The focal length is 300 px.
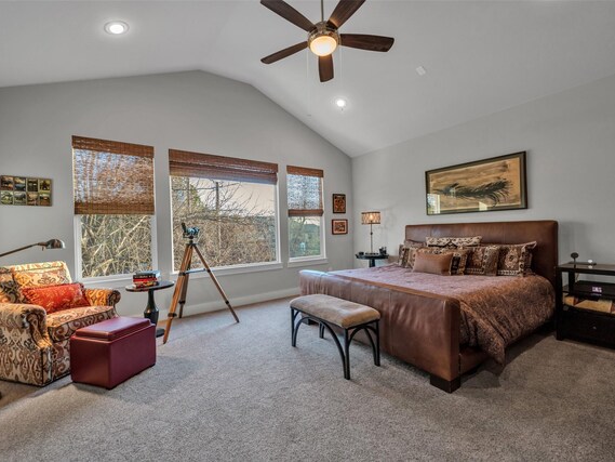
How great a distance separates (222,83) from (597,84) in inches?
183

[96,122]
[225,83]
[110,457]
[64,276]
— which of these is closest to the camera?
[110,457]

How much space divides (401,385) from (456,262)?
6.48 ft

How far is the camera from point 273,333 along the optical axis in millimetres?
3338

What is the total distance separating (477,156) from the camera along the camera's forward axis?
419 centimetres

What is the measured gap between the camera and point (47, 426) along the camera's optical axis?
179cm

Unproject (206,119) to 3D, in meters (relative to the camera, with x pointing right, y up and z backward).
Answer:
(-1.49, 1.65, -4.37)

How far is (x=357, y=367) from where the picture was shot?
2502 millimetres

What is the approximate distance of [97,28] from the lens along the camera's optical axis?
2553 mm

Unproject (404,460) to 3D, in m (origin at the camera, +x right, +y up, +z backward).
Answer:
(0.49, -1.15, -1.50)

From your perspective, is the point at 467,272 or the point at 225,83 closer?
the point at 467,272

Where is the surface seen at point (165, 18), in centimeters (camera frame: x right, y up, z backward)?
(-132, 197, -274)

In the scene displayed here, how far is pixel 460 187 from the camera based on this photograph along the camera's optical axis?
4.36 metres

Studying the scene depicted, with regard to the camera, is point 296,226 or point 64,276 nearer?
point 64,276

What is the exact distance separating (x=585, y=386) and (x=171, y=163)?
15.6 ft

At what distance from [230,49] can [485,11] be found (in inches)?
113

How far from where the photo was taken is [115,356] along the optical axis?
2.23 metres

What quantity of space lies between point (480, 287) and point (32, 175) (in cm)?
466

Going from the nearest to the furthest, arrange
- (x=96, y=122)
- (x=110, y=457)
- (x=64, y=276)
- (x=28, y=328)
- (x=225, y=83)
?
(x=110, y=457) < (x=28, y=328) < (x=64, y=276) < (x=96, y=122) < (x=225, y=83)

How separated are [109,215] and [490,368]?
4.36 metres

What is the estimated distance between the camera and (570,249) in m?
3.44

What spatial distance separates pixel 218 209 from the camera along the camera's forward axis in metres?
4.61

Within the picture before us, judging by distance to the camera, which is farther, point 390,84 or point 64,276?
point 390,84
